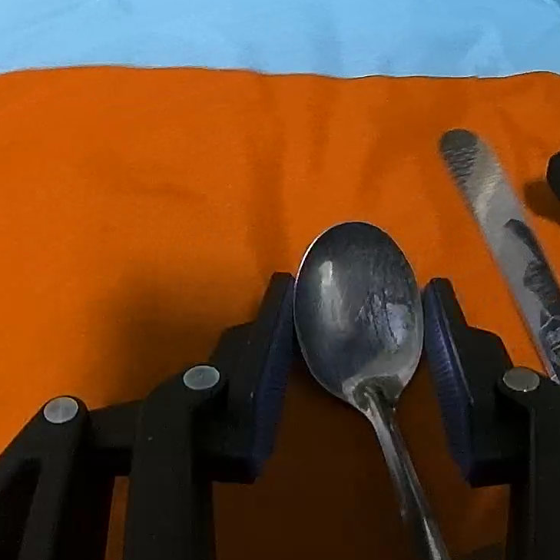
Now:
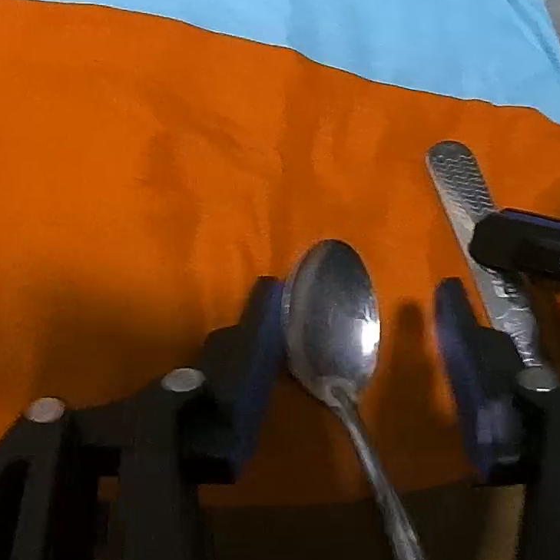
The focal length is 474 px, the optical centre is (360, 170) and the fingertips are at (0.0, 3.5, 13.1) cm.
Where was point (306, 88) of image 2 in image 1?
[267, 108]
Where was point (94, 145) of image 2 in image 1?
[41, 221]
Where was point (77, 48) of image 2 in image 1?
[11, 120]
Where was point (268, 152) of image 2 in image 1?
[231, 194]
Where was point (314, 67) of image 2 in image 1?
[274, 81]
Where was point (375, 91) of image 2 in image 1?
[351, 89]
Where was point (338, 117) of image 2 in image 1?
[310, 134]
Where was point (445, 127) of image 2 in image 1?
[443, 115]
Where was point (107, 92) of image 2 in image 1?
[47, 160]
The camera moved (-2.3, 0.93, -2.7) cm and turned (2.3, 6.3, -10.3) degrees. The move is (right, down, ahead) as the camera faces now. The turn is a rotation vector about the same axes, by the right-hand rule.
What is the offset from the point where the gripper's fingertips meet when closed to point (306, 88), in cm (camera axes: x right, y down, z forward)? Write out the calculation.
In image 1: (267, 108)
Lens distortion: small
Without the rotation = (267, 108) rotated by (-2.3, -6.3, 10.3) degrees = (224, 105)
Disparity in x = 224 - 306 = -82 px
Pixels from centre = 224 - 360 = -136 px
Depth = (focal length * move right - pixels from centre * move ahead) / disparity = (474 * (-2.3) - (-136) * (-2.7)) / (-82) = (-1090.2 - 367.2) / (-82) = -1457.4 / (-82) = 17.8 cm
Right of the camera = (x - centre x) * depth / focal length = (306 - 360) * 17.8 / 474 = -2.0 cm
Down from the camera = (y - centre y) * depth / focal length = (88 - 170) * 17.8 / 474 = -3.1 cm
From the fingertips = (right, down, depth) - fingertips = (-2.0, -3.1, 17.8) - (0.0, 3.5, 13.1) = (-2.0, -6.6, 4.7) cm
Would closing now pinch that exact spot? no
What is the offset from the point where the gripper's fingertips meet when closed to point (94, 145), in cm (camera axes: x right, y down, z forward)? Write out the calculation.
In image 1: (41, 221)
Lens distortion: too large to triangulate
Estimated depth: about 12.1 cm
Right of the camera: about -7.7 cm
Down from the camera: about -0.7 cm
From the fingertips = (right, down, depth) - fingertips = (-7.7, -0.7, 12.1) - (0.0, 3.5, 13.1) = (-7.7, -4.2, -1.0) cm
Would closing now pinch that exact spot? no
